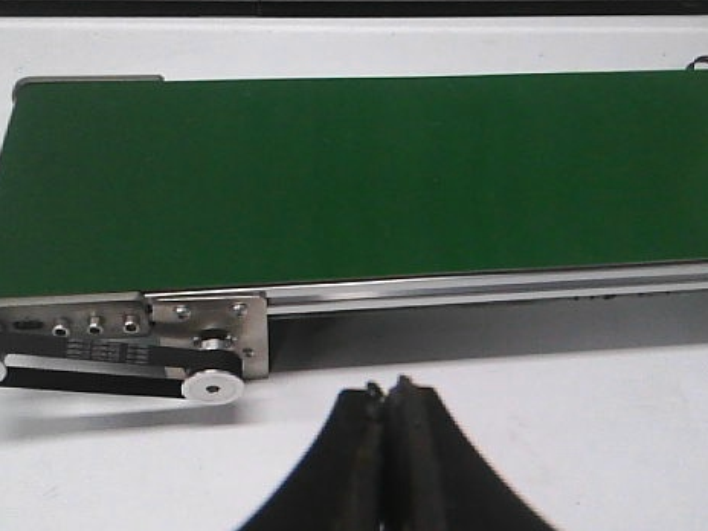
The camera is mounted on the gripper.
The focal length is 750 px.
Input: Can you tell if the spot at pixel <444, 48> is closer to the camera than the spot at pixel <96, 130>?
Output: no
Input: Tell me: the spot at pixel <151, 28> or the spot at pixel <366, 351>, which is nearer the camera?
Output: spot at pixel <366, 351>
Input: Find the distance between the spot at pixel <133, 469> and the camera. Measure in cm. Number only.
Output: 35.2
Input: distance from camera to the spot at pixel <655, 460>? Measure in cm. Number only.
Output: 36.3
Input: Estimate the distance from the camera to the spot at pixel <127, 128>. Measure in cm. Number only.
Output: 39.9
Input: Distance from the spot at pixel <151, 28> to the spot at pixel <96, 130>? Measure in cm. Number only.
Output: 21.0
